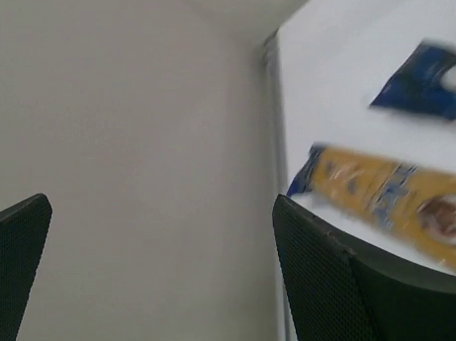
what sideways move puts the gripper in line with the packet at (442,82)? A rough figure will do. Answer in a sentence.
Answer: That's 229 mm to the right.
Quick check: fingertips to the packet at (442,82), along the approach axis, how far? A rough figure will do. Tell me briefly.
Answer: 173 mm along the approach axis.
